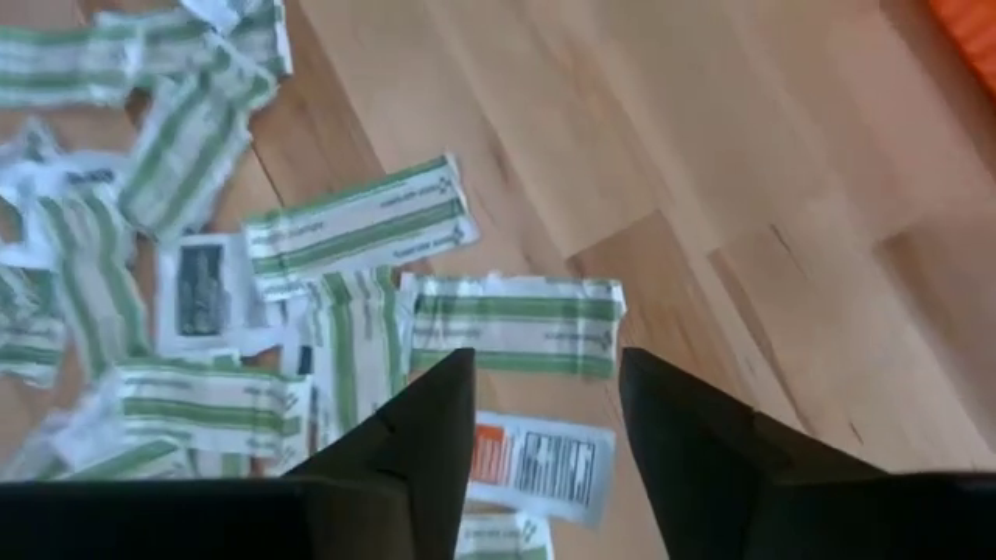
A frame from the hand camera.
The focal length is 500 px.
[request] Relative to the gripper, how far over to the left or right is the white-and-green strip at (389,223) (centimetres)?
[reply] left: 5.5 cm
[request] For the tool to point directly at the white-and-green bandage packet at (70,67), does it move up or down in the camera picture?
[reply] up
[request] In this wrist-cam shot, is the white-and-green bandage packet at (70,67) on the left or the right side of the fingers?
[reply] left
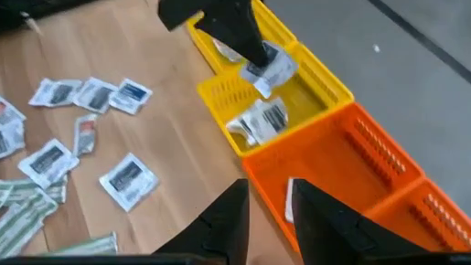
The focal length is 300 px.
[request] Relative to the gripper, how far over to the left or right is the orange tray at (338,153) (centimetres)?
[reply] right: 10.2 cm
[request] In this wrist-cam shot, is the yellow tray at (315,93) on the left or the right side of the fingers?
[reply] right
